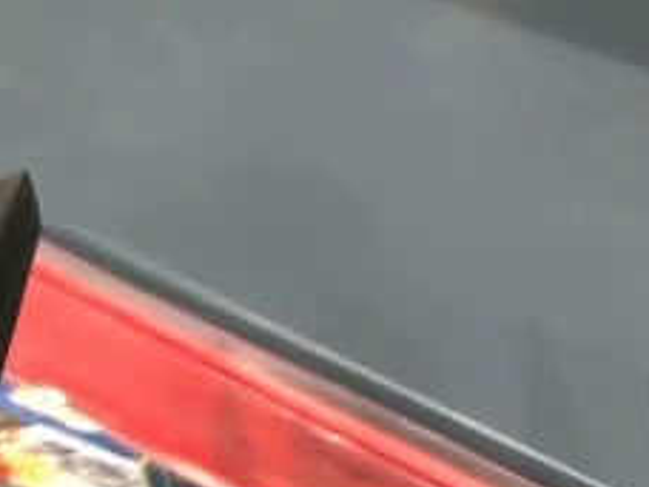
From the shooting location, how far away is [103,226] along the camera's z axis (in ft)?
0.788

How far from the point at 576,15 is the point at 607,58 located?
2.2cm

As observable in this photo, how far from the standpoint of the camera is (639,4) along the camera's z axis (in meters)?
0.303

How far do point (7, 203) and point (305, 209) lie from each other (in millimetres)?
141

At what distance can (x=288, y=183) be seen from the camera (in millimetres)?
254

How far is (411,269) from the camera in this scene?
0.240 meters

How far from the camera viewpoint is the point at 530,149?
0.265m

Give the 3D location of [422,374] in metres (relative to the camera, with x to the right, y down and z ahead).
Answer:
(0.023, 0.031, 0.222)

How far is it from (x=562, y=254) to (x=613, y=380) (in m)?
0.037

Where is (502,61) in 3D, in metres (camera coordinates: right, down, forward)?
(0.055, -0.056, 0.286)

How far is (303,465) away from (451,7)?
158 mm

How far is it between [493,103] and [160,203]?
0.102 m

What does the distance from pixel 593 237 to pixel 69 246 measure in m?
0.137

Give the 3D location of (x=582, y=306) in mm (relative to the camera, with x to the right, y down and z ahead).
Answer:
(65, 16, 235)

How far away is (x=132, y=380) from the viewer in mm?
235

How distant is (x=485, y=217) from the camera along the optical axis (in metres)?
0.251

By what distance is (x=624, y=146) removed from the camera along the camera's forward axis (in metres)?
0.266

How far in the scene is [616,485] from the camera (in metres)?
0.207
